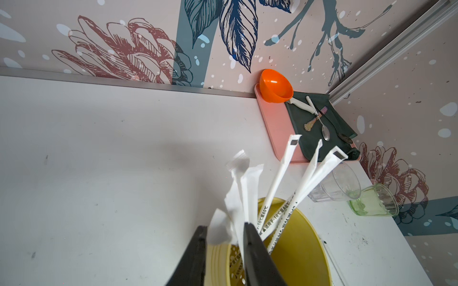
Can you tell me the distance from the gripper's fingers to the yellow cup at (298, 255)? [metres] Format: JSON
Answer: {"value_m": 0.152}
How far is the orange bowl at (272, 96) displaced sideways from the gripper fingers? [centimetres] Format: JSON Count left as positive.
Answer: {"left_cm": -13.4}
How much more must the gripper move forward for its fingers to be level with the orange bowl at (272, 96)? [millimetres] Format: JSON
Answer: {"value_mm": 403}
